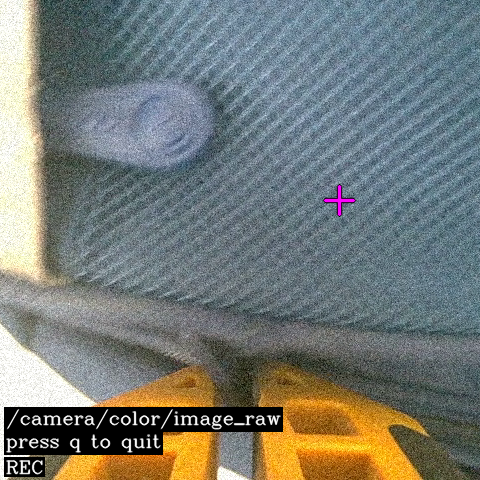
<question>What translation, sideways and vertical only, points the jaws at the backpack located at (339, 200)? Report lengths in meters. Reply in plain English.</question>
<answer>0.015 m to the right and 0.051 m up.</answer>
